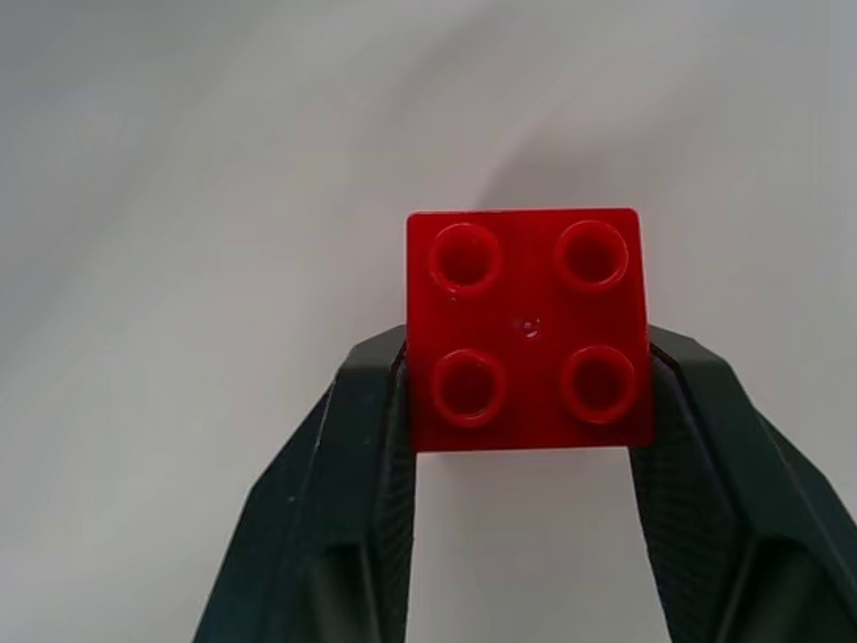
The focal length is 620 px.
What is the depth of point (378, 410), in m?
0.069
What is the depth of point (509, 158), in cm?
12.4
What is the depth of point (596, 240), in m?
0.082
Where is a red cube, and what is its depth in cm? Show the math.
Location: (526, 320)
Opposite edges: (407, 332), (647, 325)
Size in pixels = sqrt((647 - 407)^2 + (332 - 325)^2) = 240 px
Physical size ≈ 3.1 cm
Depth = focal length * physical size / size in pixels = 620 * 3.1 / 240 = 8.0 cm
